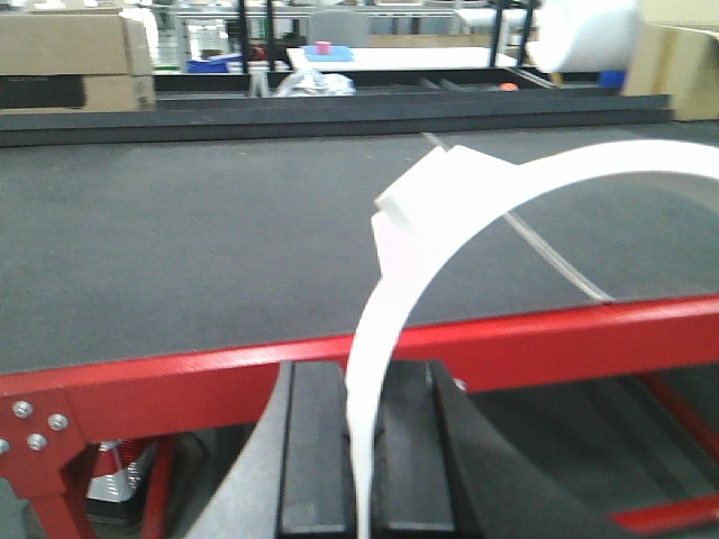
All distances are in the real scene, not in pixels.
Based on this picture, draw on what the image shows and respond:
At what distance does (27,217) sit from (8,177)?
0.787ft

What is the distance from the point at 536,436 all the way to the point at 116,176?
128.3 cm

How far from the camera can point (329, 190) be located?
111.7cm

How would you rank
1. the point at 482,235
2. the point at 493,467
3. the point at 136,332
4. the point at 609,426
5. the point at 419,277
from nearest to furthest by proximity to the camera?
the point at 493,467
the point at 419,277
the point at 136,332
the point at 482,235
the point at 609,426

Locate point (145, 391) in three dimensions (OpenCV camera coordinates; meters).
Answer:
(-0.228, 0.151, 0.591)

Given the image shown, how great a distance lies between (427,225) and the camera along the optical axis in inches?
10.12

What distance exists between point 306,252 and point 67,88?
81.1 cm

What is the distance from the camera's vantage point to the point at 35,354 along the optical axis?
2.114 feet

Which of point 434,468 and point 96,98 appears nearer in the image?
point 434,468

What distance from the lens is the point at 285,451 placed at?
0.089m

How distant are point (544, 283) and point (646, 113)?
1.127m

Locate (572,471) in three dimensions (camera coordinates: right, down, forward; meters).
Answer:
(0.555, 0.586, 1.478)

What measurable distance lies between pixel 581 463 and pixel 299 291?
3.669 ft

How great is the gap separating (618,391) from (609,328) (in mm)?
1241

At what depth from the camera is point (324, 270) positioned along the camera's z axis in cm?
82.7

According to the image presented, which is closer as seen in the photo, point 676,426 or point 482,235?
point 482,235

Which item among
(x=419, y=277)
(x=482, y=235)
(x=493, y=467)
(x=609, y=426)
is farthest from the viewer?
(x=609, y=426)

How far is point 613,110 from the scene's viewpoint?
159.6 cm

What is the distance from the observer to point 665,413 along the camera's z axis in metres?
1.661

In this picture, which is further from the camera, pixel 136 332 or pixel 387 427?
pixel 136 332

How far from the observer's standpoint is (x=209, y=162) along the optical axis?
1.261m

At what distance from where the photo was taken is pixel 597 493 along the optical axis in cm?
141.9

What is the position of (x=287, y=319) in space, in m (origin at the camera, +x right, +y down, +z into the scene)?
(-0.095, 0.090, 0.710)
